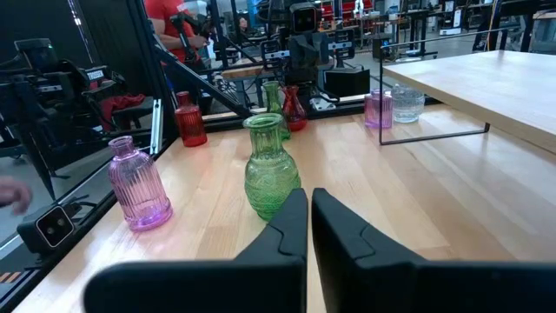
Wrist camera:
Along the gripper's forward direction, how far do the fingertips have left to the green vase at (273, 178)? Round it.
About 20 centimeters

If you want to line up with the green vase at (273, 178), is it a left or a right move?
Left

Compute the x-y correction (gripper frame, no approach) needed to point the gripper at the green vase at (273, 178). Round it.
2 centimeters left, then 8 centimeters down

